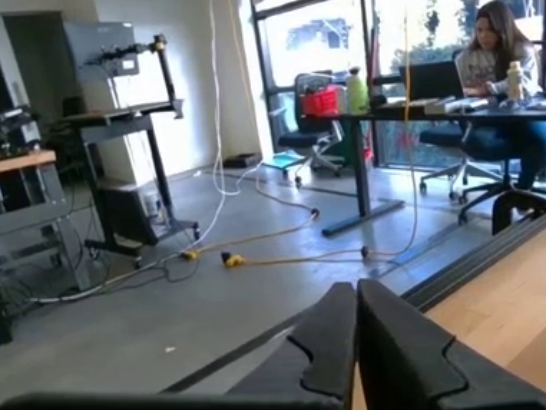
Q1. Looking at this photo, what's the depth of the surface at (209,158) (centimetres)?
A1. Its depth is about 510.2 cm.

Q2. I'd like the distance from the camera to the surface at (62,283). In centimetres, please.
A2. 295.2 cm from the camera.

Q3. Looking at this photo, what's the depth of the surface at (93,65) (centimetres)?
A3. 267.4 cm or so.

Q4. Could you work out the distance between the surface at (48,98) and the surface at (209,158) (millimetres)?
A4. I get 1652 mm.

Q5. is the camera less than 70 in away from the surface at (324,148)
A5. no

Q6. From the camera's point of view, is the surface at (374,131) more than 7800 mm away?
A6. no

